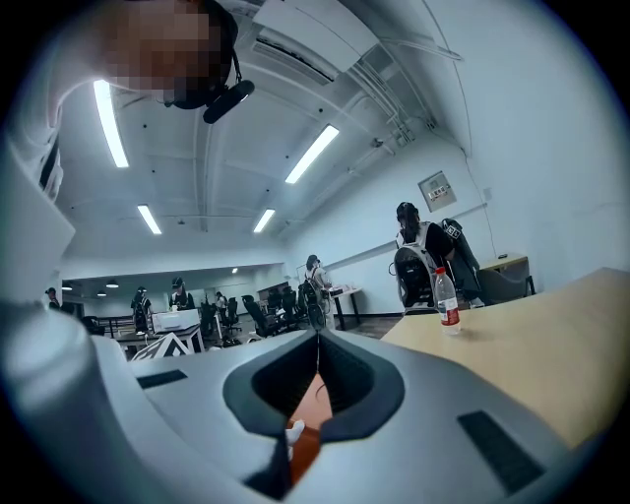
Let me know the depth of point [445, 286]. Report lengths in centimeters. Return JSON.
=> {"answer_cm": 38.1}
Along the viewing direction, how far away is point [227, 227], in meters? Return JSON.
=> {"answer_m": 4.351}
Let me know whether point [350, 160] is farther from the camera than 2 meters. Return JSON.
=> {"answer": true}
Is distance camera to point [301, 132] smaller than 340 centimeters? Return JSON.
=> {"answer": true}
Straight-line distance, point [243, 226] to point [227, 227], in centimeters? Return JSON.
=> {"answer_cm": 51.5}
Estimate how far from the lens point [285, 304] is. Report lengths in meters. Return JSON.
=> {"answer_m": 3.078}
